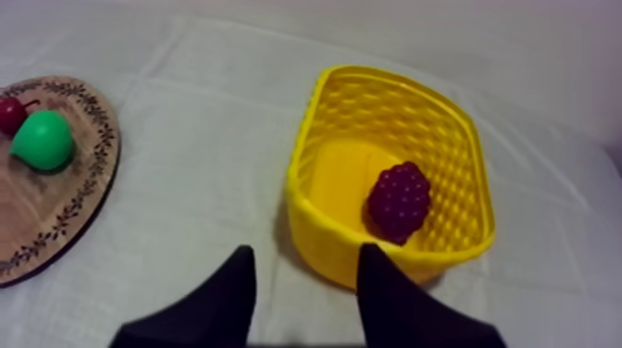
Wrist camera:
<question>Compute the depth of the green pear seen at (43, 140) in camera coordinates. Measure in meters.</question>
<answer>0.282</answer>
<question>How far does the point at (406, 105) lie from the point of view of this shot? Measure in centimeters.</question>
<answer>39.9</answer>
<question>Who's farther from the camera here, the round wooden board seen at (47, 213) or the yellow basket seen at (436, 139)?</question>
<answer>yellow basket</answer>
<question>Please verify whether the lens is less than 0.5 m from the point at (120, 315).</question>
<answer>yes</answer>
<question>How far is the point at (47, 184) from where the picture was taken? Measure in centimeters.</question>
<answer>30.1</answer>
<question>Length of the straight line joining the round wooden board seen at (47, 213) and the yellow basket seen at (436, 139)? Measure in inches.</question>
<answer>17.0</answer>
